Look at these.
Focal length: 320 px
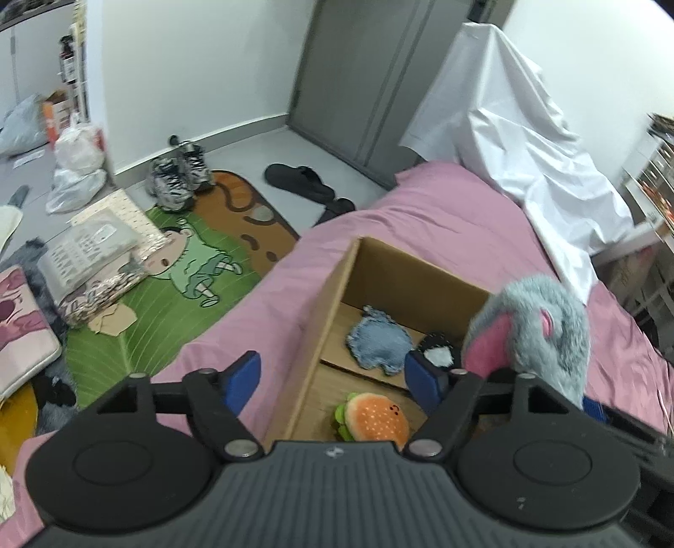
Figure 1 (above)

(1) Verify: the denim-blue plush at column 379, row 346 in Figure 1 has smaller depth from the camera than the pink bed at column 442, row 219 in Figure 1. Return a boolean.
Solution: true
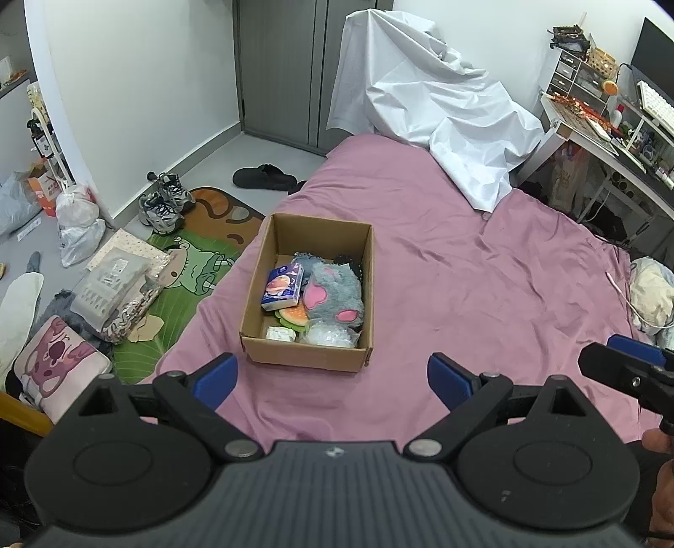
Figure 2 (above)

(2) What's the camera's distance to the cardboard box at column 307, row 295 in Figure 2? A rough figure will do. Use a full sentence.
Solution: In camera coordinates, the cardboard box at column 307, row 295 in Figure 2 has a depth of 416 millimetres.
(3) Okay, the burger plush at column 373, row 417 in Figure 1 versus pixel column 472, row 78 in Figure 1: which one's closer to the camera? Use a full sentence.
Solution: In the depth comparison of the burger plush at column 373, row 417 in Figure 1 and pixel column 472, row 78 in Figure 1, the closer one is the burger plush at column 373, row 417 in Figure 1.
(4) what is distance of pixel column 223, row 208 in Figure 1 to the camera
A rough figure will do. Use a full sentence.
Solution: In camera coordinates, pixel column 223, row 208 in Figure 1 has a depth of 981 millimetres.
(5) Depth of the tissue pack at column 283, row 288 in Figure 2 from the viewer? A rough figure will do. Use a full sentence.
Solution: Along the camera's viewing axis, the tissue pack at column 283, row 288 in Figure 2 is 424 millimetres out.
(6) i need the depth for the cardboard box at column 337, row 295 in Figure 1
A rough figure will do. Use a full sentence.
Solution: The camera is separated from the cardboard box at column 337, row 295 in Figure 1 by 211 millimetres.
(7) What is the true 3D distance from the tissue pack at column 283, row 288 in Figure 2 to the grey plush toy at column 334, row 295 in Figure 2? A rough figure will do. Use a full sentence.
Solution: The 3D distance between the tissue pack at column 283, row 288 in Figure 2 and the grey plush toy at column 334, row 295 in Figure 2 comes to 77 millimetres.
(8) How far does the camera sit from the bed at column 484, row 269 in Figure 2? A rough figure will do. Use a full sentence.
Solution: The estimated depth of the bed at column 484, row 269 in Figure 2 from the camera is 524 millimetres.
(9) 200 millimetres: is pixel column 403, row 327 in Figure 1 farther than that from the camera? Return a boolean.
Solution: true
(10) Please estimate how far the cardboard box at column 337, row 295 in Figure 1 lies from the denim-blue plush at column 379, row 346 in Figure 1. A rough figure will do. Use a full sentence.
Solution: The distance from the cardboard box at column 337, row 295 in Figure 1 to the denim-blue plush at column 379, row 346 in Figure 1 is 88 millimetres.
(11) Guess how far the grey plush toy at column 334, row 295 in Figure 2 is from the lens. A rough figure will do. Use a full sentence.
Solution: The image puts the grey plush toy at column 334, row 295 in Figure 2 at a depth of 392 millimetres.
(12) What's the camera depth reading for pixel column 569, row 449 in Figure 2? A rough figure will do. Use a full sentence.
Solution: In camera coordinates, pixel column 569, row 449 in Figure 2 has a depth of 48 millimetres.
